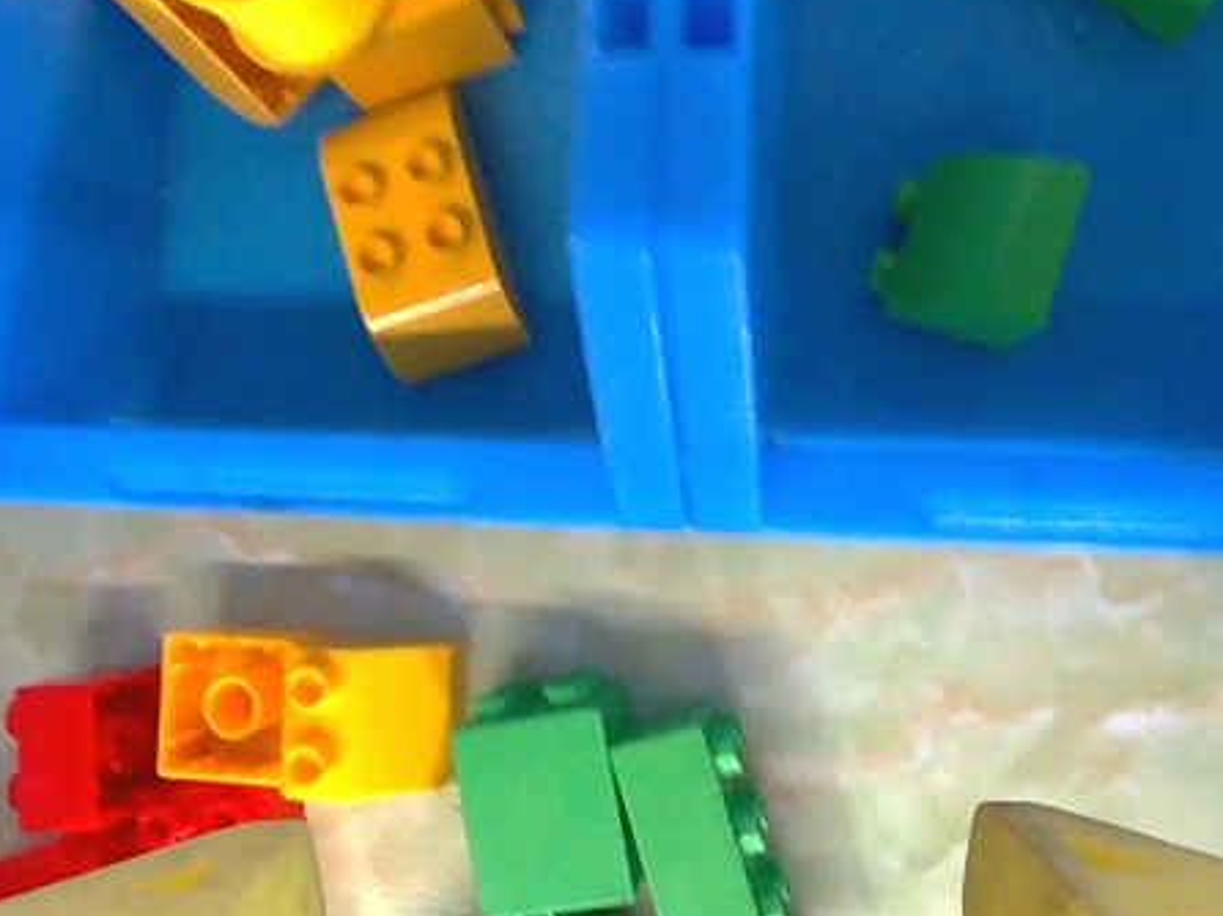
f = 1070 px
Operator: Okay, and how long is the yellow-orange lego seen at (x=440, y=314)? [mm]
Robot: About 60 millimetres.
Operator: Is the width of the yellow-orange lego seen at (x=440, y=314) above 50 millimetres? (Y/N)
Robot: N.
